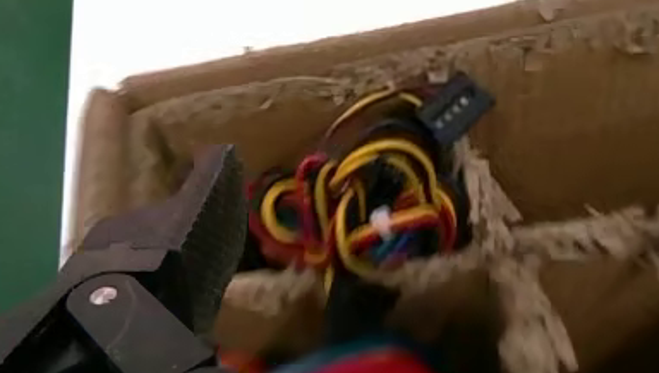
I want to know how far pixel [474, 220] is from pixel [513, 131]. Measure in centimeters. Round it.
8
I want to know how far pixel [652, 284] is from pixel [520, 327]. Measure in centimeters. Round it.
5
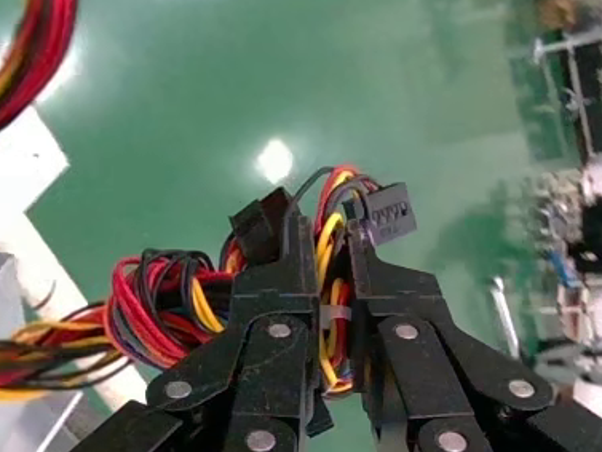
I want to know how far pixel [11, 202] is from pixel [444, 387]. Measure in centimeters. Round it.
24
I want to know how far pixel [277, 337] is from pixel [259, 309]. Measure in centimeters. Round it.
1
